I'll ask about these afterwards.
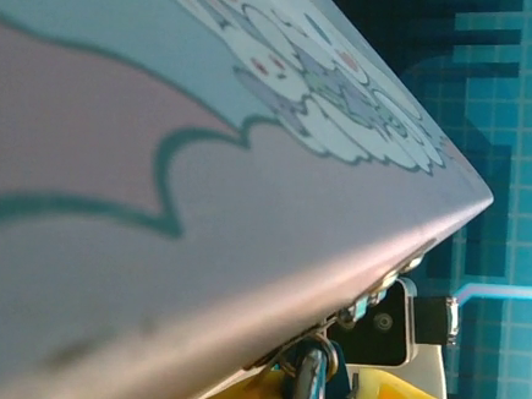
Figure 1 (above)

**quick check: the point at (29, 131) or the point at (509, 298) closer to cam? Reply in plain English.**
The point at (29, 131) and the point at (509, 298) differ in depth, and the closer of them is the point at (29, 131).

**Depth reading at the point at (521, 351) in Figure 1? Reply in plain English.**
The depth of the point at (521, 351) in Figure 1 is 23 in.

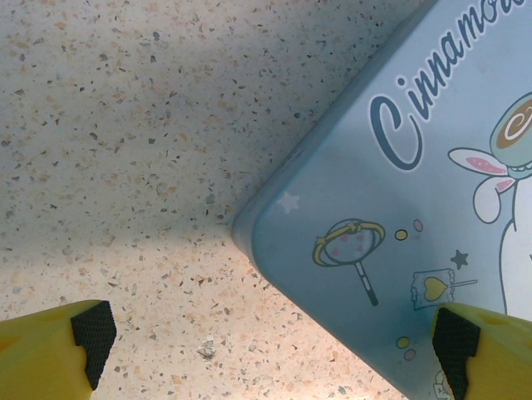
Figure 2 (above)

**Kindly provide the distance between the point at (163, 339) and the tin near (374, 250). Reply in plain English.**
The Euclidean distance from the point at (163, 339) to the tin near (374, 250) measures 4 in.

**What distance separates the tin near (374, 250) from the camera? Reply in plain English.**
From the lens, the tin near (374, 250) is about 4 in away.

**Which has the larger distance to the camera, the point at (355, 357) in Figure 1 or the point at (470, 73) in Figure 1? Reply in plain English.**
Of the point at (355, 357) in Figure 1 and the point at (470, 73) in Figure 1, the one sitting further away is the point at (470, 73) in Figure 1.

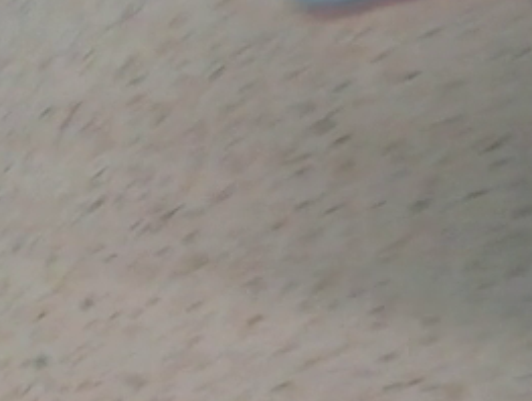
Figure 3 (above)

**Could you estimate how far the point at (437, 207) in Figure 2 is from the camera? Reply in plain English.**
The point at (437, 207) in Figure 2 has a depth from the camera of 4 in.

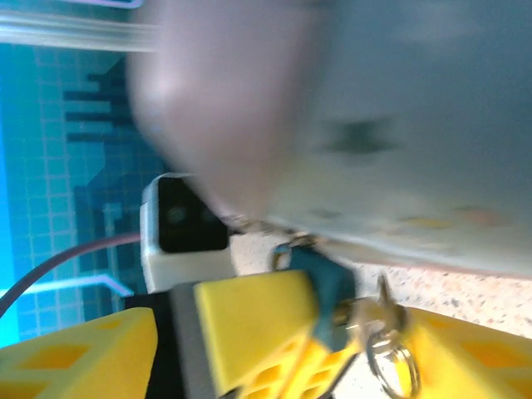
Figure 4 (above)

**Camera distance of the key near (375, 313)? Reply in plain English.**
Along the camera's viewing axis, the key near (375, 313) is 3 in out.

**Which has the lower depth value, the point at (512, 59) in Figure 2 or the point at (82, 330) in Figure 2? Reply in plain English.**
Of the point at (512, 59) in Figure 2 and the point at (82, 330) in Figure 2, the shallower in depth is the point at (82, 330) in Figure 2.

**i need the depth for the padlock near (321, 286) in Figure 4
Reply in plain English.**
From the lens, the padlock near (321, 286) in Figure 4 is about 4 in away.

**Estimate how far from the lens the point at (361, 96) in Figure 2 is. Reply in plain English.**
The camera is separated from the point at (361, 96) in Figure 2 by 4 in.

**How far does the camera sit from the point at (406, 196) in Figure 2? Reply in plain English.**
Measured from the camera, the point at (406, 196) in Figure 2 is 4 in away.

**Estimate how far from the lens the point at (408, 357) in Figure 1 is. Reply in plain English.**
The depth of the point at (408, 357) in Figure 1 is 8 in.

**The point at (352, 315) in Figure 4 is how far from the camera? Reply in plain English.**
The depth of the point at (352, 315) in Figure 4 is 4 in.

